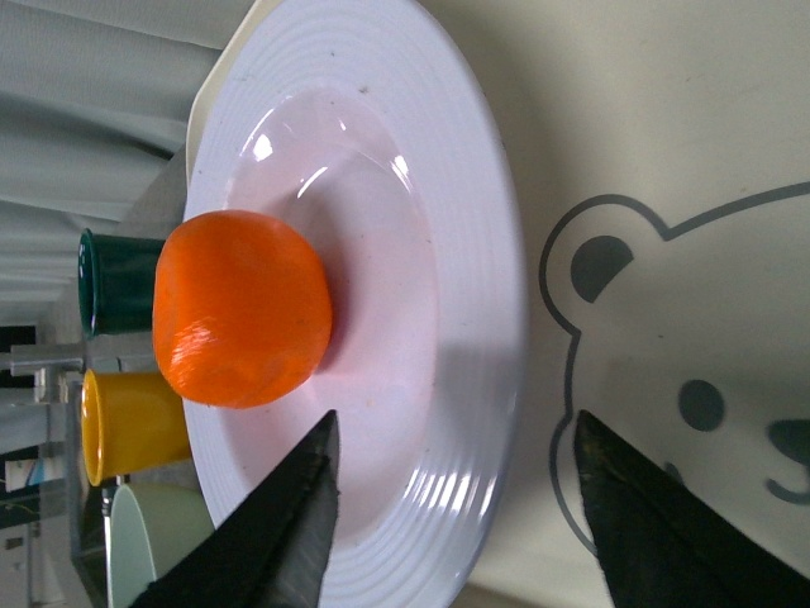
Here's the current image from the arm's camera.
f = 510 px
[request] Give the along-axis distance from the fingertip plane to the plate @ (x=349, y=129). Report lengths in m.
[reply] 0.11 metres
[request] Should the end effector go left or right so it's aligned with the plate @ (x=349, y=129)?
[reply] left
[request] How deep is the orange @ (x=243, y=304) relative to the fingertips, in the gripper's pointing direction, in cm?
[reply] 7 centimetres
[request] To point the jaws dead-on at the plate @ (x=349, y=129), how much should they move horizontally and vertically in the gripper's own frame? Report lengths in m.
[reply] left: 0.03 metres and up: 0.04 metres
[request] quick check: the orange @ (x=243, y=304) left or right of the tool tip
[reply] left
